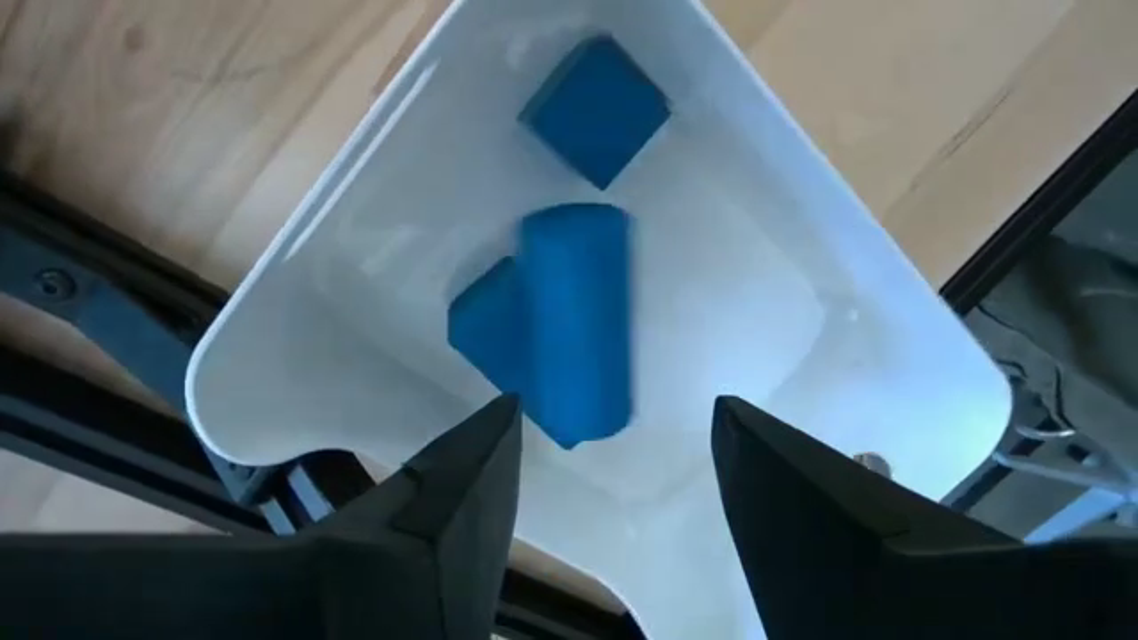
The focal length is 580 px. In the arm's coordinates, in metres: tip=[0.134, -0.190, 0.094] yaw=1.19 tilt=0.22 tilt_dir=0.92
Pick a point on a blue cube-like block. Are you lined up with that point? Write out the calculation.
Blue cube-like block: pixel (596, 109)
Where the gripper would land: (556, 294)
Error right in the picture ≈ 0.016 m
Error up in the picture ≈ 0.053 m
Picture right, in the arm's axes = (cos(yaw), sin(yaw)) = (cos(1.19), sin(1.19)) = (0.372, 0.928)
Picture up, in the arm's axes = (-sin(yaw), cos(yaw)) = (-0.928, 0.372)
Move = error right × picture right + error up × picture up = 0.016 × (0.372, 0.928) + 0.053 × (-0.928, 0.372) = (-0.043, 0.035) m
New position = tip + move = (0.134, -0.190) + (-0.043, 0.035) = (0.091, -0.155) m
Length of the move = √((-0.043)² + 0.035²) = 0.055 m
Lined up (within 0.02 m)? 0.055 ≥ 0.02, so no
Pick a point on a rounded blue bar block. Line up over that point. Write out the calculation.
Rounded blue bar block: pixel (578, 338)
Where the gripper would land: (556, 294)
Error right in the picture ≈ 0.007 m
Error up in the picture ≈ -0.014 m
Picture right, in the arm's axes = (cos(yaw), sin(yaw)) = (cos(1.19), sin(1.19)) = (0.372, 0.928)
Picture up, in the arm's axes = (-sin(yaw), cos(yaw)) = (-0.928, 0.372)
Move = error right × picture right + error up × picture up = 0.007 × (0.372, 0.928) + (-0.014) × (-0.928, 0.372) = (0.016, 0.001) m
New position = tip + move = (0.134, -0.190) + (0.016, 0.001) = (0.150, -0.189) m
Length of the move = √(0.016² + 0.001²) = 0.016 m
Lined up before moving (within 0.02 m)? 0.016 < 0.02, so yes
